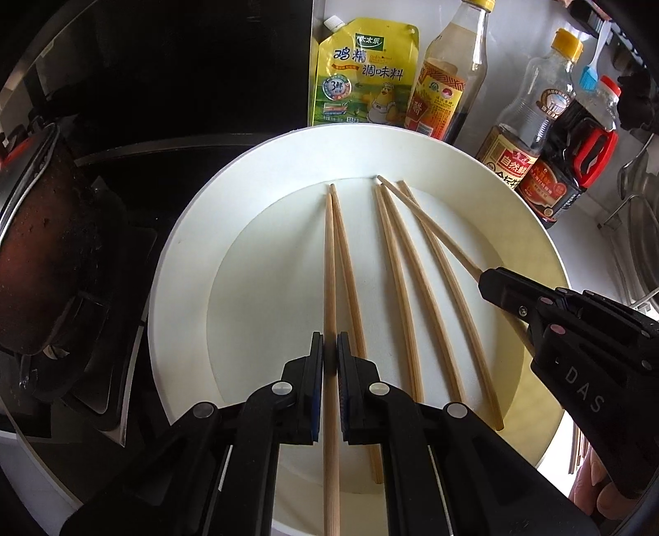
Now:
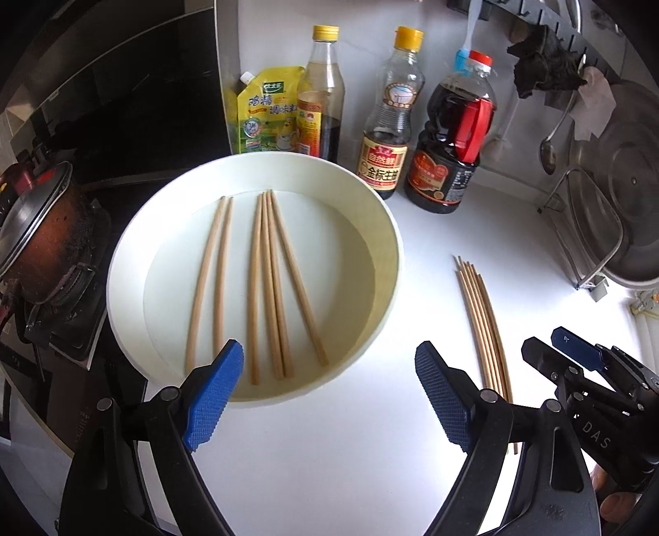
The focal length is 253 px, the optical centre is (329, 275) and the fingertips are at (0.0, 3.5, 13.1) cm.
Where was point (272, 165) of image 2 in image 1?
[394, 147]
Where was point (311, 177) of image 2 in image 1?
[446, 174]
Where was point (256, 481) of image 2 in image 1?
out of view
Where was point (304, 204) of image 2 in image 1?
[434, 207]
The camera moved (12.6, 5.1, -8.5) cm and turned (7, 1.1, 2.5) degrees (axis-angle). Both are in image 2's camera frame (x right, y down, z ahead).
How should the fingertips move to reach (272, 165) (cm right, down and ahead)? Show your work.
Same point in image 1: (394, 147)
Lens distortion: too large to triangulate
Estimated depth ≈ 30.0 cm
Right of the camera ≈ -7.4 cm
Down from the camera ≈ -14.3 cm
Offset = (right, down, depth) − fingertips = (-7.4, -14.3, 30.0) − (0.0, 3.5, 13.1) = (-7.4, -17.8, 16.9) cm
Between the fingers? no
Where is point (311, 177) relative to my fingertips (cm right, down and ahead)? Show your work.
Same point in image 1: (446, 174)
Lens distortion: too large to triangulate
Estimated depth ≈ 30.4 cm
Right of the camera ≈ -2.3 cm
Down from the camera ≈ -12.4 cm
Offset = (right, down, depth) − fingertips = (-2.3, -12.4, 30.4) − (0.0, 3.5, 13.1) = (-2.3, -15.9, 17.3) cm
Between the fingers? no
